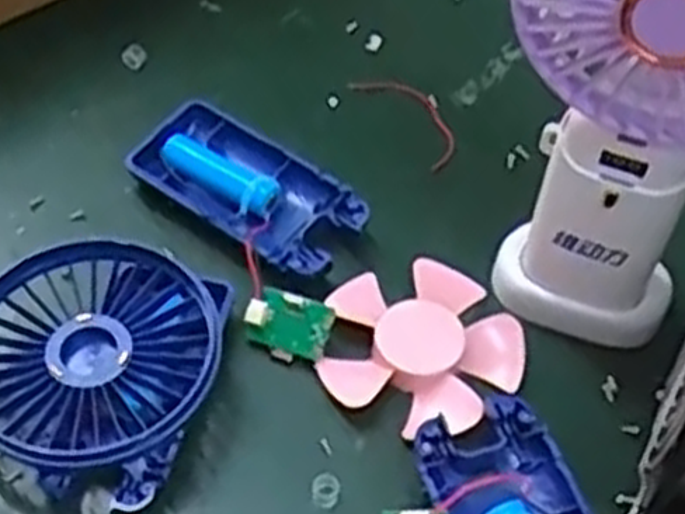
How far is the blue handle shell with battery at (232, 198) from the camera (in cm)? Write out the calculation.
Endpoints: (140, 144), (330, 266)
Actual size ≈ 8.9 cm
Size in pixels = √((330 − 140)² + (266 − 144)²) = 226 px
Focal length ≈ 1080 px
Depth = focal length × actual size ÷ size in pixels = 1080 × 8.9 ÷ 226 = 42.5 cm
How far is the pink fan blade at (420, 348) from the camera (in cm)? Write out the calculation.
Endpoints: (315, 363), (526, 362)
Actual size ≈ 7.5 cm
Size in pixels = √((526 − 315)² + (363 − 362)²) = 211 px
Depth = focal length × actual size ÷ size in pixels = 1080 × 7.5 ÷ 211 = 38.4 cm
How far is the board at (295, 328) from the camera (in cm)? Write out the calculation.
Endpoints: (245, 311), (328, 340)
Actual size ≈ 3.1 cm
Size in pixels = √((328 − 245)² + (340 − 311)²) = 88 px
Depth = focal length × actual size ÷ size in pixels = 1080 × 3.1 ÷ 88 = 38.0 cm
